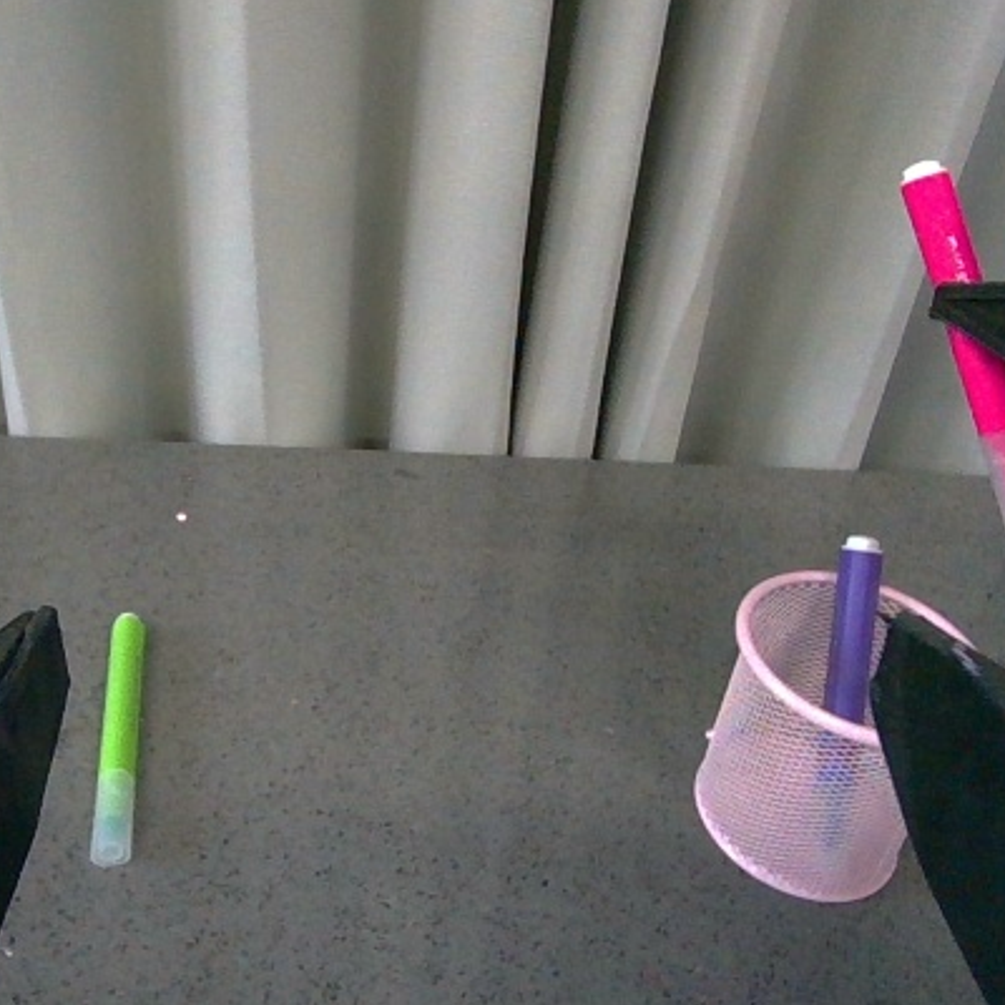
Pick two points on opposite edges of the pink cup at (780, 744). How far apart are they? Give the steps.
Real size ≈ 12.2 cm
Edge pixels: (741, 605), (825, 898)
Size in pixels = sqrt((825 - 741)^2 + (898 - 605)^2) = 305 px
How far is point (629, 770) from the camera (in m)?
0.44
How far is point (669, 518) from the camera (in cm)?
61.6
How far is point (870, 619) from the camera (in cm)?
38.5
